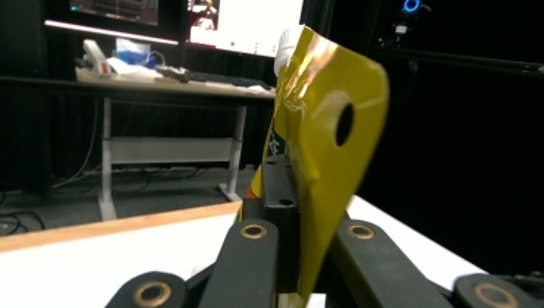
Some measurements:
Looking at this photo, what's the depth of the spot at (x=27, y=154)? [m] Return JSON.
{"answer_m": 1.36}

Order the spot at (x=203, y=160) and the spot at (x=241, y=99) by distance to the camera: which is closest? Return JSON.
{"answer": "spot at (x=241, y=99)"}

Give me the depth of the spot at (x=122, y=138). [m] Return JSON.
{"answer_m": 1.63}

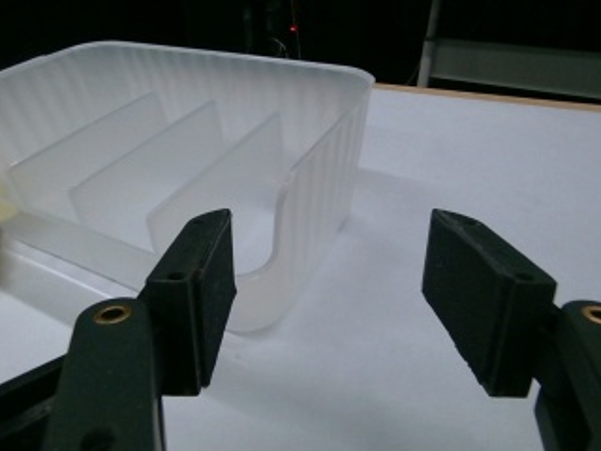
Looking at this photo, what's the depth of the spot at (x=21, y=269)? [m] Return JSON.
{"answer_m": 0.25}

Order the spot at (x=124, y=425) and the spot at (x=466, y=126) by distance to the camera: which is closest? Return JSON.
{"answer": "spot at (x=124, y=425)"}

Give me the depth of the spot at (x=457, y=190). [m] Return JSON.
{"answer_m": 0.30}

